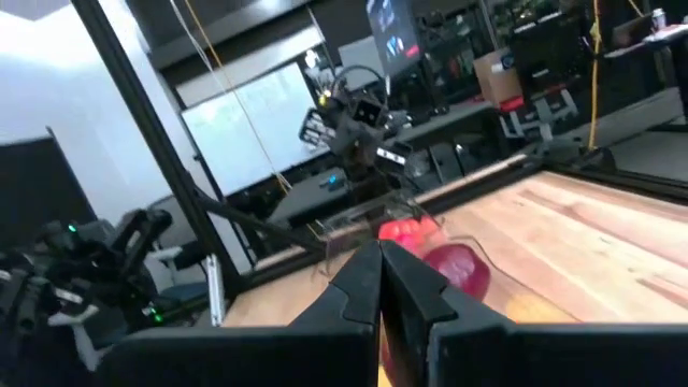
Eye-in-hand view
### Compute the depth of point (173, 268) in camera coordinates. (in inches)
107.7 in

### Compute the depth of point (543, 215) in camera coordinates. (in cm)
56.1 cm

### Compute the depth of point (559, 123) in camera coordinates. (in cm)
277.7 cm

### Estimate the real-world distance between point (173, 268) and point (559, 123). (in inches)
129.2 in

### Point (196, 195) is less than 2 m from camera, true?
yes

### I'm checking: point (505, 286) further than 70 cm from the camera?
no

